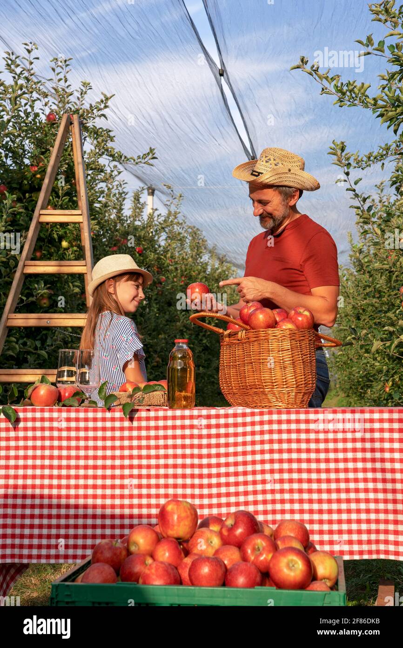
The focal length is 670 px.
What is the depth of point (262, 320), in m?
2.463
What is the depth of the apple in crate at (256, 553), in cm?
177.1
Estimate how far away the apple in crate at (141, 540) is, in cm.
188.7
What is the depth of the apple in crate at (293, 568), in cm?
167.8
